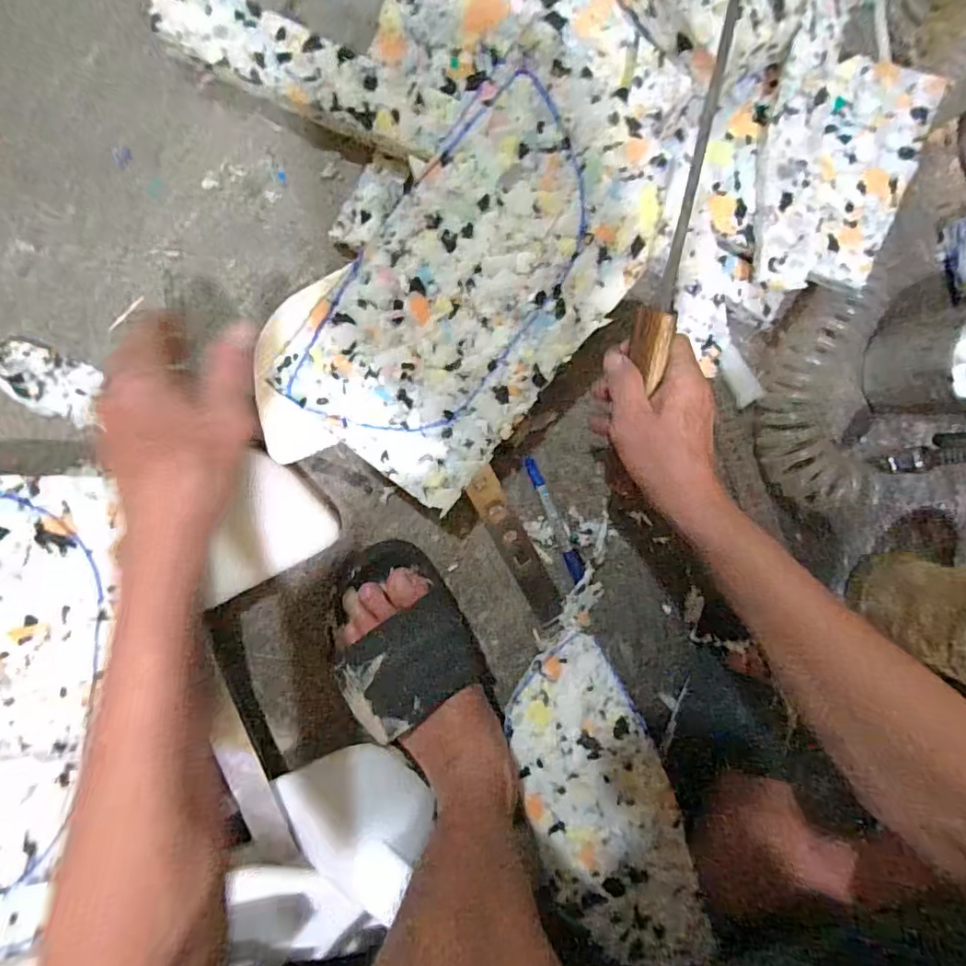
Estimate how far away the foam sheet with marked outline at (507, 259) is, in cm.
38.4
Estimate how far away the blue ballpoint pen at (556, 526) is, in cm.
48.1
